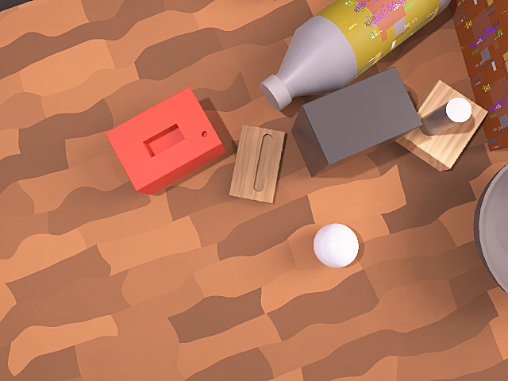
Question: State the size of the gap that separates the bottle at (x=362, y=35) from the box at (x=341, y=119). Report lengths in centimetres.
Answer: 1.1

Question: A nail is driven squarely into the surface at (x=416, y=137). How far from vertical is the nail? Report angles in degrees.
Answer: 0

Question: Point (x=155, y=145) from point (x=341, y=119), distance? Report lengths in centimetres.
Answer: 16.3

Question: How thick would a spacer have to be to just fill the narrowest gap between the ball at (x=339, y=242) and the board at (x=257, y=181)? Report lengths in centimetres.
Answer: 5.0

